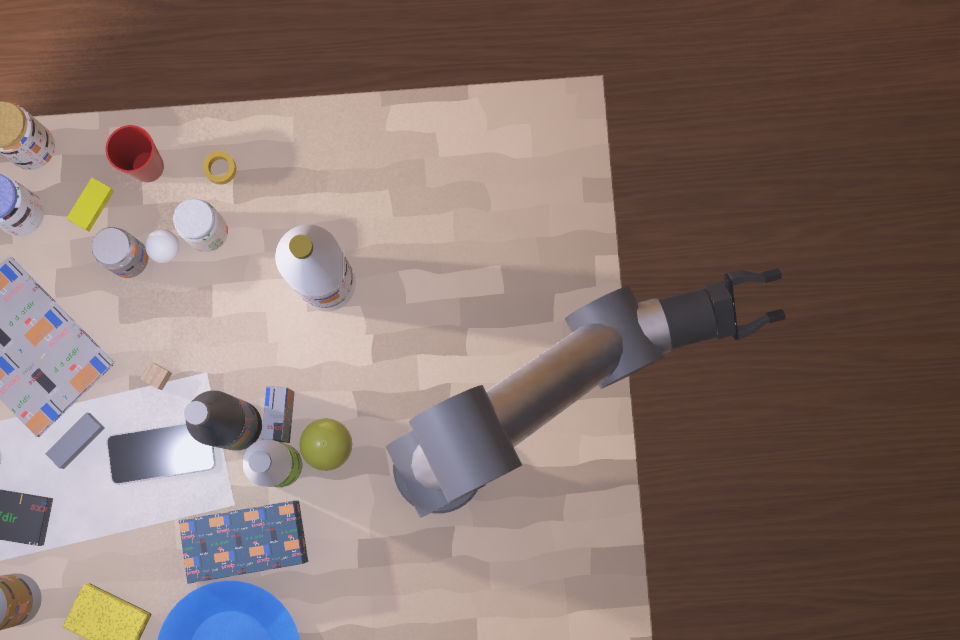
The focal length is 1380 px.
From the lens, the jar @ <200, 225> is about 2.01 m away.
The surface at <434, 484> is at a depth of 1.83 m.
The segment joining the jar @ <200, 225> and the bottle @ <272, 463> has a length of 0.37 m.
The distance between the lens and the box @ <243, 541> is 1.99 m.
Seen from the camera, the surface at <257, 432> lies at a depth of 2.05 m.
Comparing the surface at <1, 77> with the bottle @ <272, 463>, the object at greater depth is the surface at <1, 77>.
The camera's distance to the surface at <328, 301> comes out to 2.01 m.
